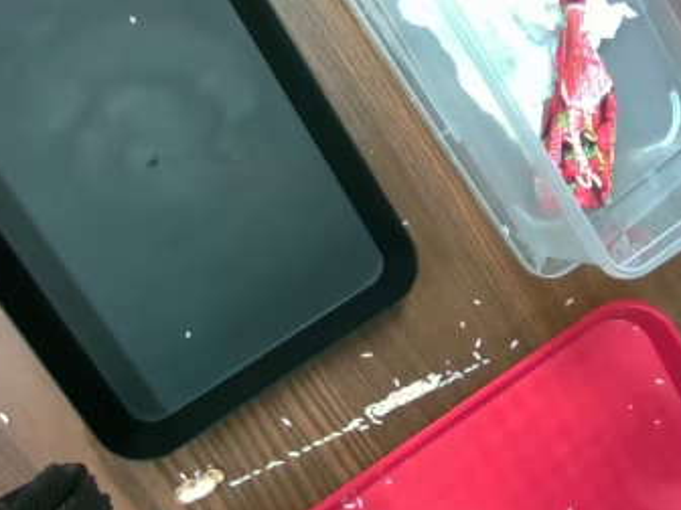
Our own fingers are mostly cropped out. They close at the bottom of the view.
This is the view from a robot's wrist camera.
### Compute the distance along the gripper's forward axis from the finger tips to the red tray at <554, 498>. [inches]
9.8 in.

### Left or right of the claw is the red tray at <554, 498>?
Right.

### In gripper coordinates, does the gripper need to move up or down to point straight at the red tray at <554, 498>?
Down.

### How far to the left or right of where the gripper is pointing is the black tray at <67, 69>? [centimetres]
18.7 cm left.

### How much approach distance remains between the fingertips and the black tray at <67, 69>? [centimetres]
28.5 cm.

